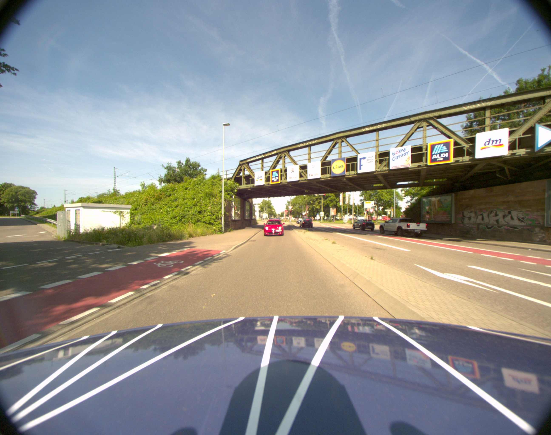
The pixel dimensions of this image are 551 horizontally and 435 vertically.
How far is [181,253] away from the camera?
884 centimetres

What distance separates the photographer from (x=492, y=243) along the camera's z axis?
13773mm

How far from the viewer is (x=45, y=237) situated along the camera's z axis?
15858 mm

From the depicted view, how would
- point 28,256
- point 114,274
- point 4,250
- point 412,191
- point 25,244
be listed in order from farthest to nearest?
point 412,191
point 25,244
point 4,250
point 28,256
point 114,274

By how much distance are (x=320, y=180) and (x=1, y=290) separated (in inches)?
684

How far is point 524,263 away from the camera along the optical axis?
26.1ft

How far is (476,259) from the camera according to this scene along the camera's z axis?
8484 millimetres

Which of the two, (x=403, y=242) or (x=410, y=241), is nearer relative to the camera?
(x=403, y=242)

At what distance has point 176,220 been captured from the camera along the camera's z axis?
54.7 feet

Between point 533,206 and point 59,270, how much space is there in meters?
24.2

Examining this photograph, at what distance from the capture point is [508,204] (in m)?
13.8

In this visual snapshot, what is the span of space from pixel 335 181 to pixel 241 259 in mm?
14833

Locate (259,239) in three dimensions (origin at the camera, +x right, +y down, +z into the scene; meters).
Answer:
(-1.31, 1.56, 15.24)

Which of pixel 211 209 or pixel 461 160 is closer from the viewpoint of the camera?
pixel 461 160

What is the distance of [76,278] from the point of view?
516 cm

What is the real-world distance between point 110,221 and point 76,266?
1185cm

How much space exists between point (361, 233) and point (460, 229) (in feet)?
27.6

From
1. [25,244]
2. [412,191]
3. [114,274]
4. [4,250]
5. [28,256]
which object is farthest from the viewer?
[412,191]

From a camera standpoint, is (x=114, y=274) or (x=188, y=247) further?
(x=188, y=247)

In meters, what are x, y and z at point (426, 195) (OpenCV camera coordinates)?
(16.70, -2.71, 21.57)

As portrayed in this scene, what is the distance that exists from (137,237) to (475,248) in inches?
801

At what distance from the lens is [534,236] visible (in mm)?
12353

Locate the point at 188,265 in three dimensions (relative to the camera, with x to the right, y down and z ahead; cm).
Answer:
(-320, 164, 698)
